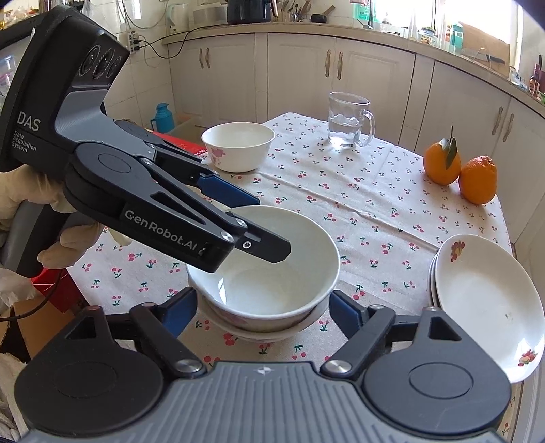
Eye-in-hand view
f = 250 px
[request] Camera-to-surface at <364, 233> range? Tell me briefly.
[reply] Its depth is about 0.291 metres.
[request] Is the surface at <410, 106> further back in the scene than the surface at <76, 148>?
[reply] Yep.
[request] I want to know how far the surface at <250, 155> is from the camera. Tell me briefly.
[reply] I'd estimate 0.342 metres.
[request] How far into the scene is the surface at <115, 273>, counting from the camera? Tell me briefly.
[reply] Maybe 0.243 metres.
